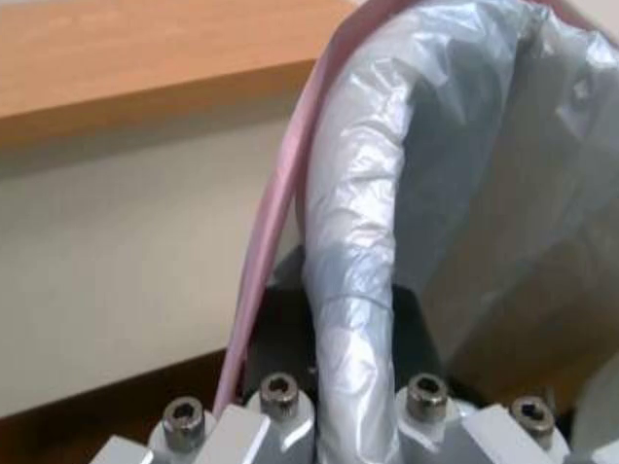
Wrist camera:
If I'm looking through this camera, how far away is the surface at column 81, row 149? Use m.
About 0.273 m from the camera.
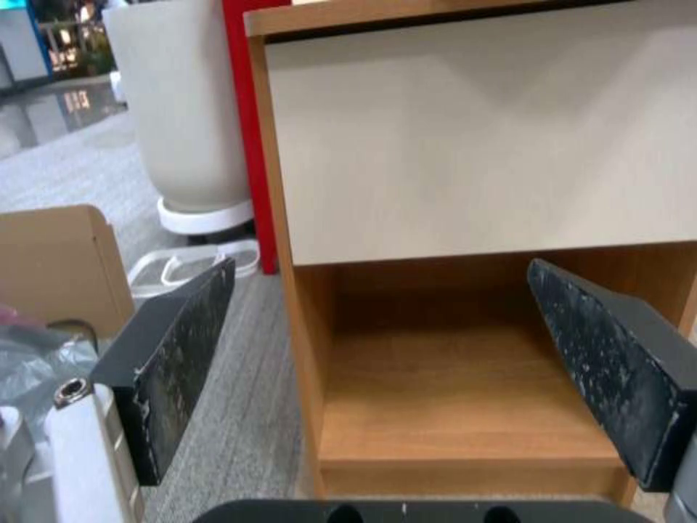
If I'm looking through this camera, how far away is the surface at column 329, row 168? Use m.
About 0.301 m from the camera.
